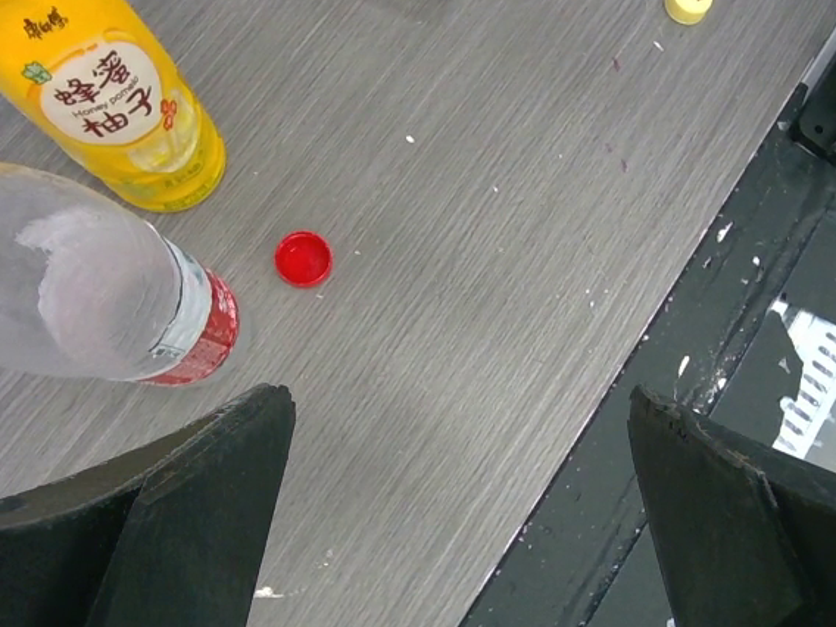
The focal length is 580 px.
Suppose I flip the picture like a mirror. Where does the yellow cap at (688, 0) land relative to the juice bottle at (86, 71): left or right?
left
After img = np.fliplr(img), which side of the red cap at (302, 255) is the juice bottle at (86, 71) on, right or left?
right
If the image were flipped top-to-bottom, would the red cap at (302, 255) lie to the right or left of the yellow cap at (688, 0)?
left
Would the yellow cap at (688, 0) take up less of the picture if it were relocated to the juice bottle at (86, 71)'s position?
no
